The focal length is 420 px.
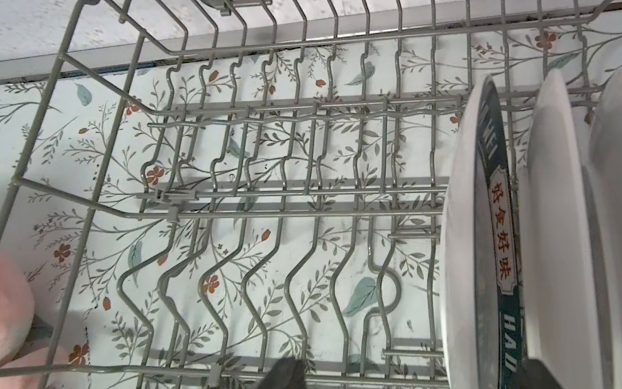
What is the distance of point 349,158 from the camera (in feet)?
1.082

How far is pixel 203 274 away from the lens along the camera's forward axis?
13.57 inches

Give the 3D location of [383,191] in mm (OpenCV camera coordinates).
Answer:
(54, -3, 304)

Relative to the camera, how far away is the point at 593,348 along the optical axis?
0.099m

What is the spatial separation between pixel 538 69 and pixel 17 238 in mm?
452

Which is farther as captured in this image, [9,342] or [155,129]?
[155,129]

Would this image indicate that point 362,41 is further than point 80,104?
No

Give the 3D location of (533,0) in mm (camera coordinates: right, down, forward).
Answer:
(181, -148, 302)

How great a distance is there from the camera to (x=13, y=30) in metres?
0.500

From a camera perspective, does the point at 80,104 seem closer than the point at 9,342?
No

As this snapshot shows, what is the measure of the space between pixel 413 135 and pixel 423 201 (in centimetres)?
4.9

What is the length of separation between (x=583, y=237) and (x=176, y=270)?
0.292 m

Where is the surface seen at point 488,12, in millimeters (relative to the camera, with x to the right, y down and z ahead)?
(146, -141, 314)

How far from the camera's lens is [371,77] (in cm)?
34.1

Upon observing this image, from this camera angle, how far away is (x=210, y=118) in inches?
15.34

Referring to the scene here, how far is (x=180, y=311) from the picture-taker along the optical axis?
1.157 feet

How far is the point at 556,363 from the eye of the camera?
117 millimetres

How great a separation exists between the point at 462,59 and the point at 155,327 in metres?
0.300

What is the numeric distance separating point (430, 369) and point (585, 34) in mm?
255

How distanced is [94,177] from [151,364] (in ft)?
0.535

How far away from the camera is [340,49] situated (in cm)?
35.9

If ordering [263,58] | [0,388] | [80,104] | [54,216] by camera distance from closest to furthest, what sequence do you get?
[0,388]
[263,58]
[54,216]
[80,104]

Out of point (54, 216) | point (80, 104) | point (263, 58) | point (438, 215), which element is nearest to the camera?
point (438, 215)
